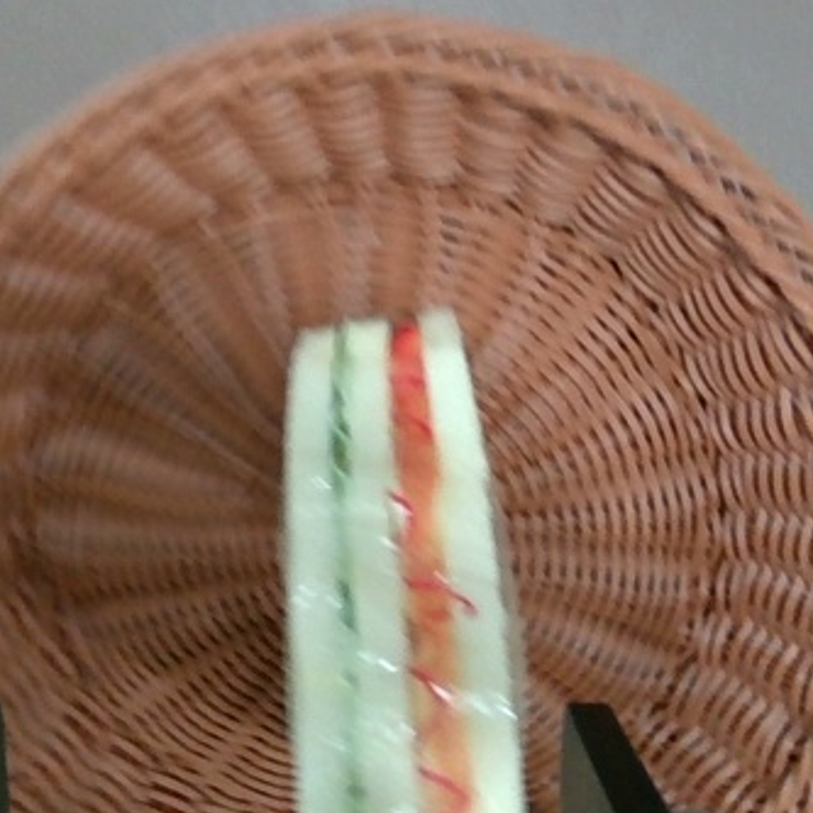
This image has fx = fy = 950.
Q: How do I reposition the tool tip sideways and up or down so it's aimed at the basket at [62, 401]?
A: Roughly 80 millimetres to the left and 34 millimetres up.
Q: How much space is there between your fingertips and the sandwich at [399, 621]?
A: About 54 millimetres straight-line.
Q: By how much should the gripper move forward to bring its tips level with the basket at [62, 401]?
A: Approx. 139 millimetres.
